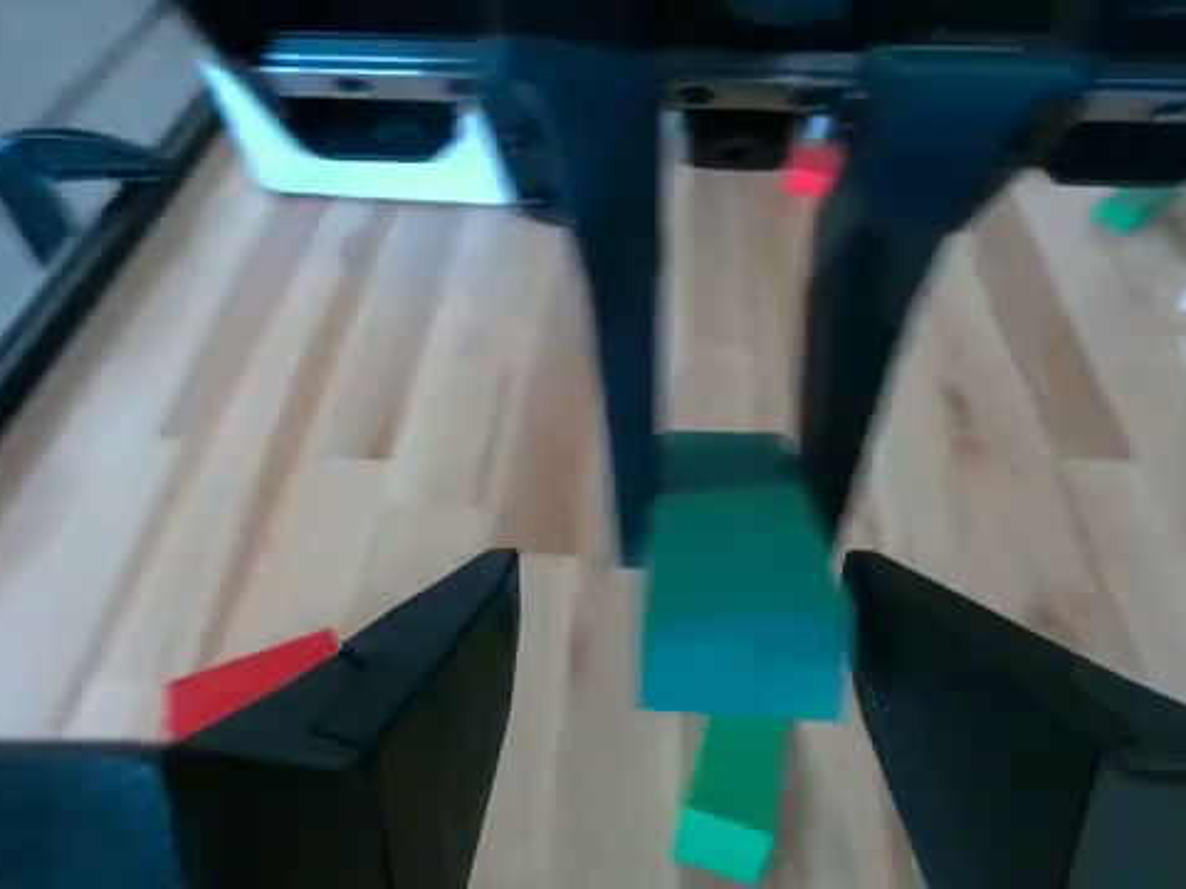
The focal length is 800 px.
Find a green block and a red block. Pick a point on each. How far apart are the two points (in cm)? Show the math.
Green block: at (740, 774), depth ≈ 27.1 cm
Red block: at (206, 695), depth ≈ 28.4 cm
Difference in the image plane ≈ 19.0 cm
Depth difference = 28.4 - 27.1 = 1.3 cm
Distance = √(difference in the image plane² + depth difference²) = √(19.0² + 1.3²) = 19.0 cm
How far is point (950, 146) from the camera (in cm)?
12.1
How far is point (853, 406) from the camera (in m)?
0.14
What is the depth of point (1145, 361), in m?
0.43
